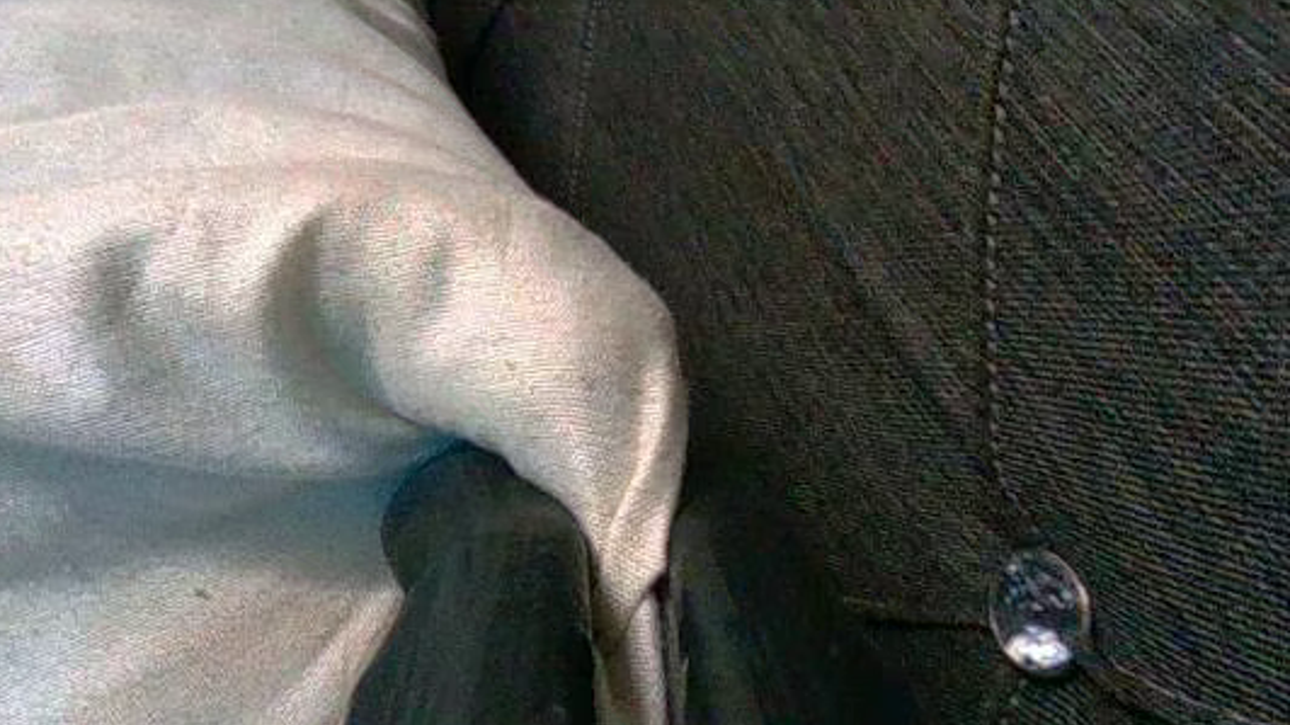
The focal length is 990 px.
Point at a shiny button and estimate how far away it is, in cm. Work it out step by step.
Location: (1041, 607)
Edge pixels: (1040, 546), (1040, 677)
Size in the image = 677 - 546 = 131 px
Real size ≈ 1.8 cm
Depth = focal length × real size / size in the image = 990 × 1.8 / 131 = 13.6 cm
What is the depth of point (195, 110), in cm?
11.9
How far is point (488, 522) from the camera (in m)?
0.077
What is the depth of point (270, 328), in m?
0.087
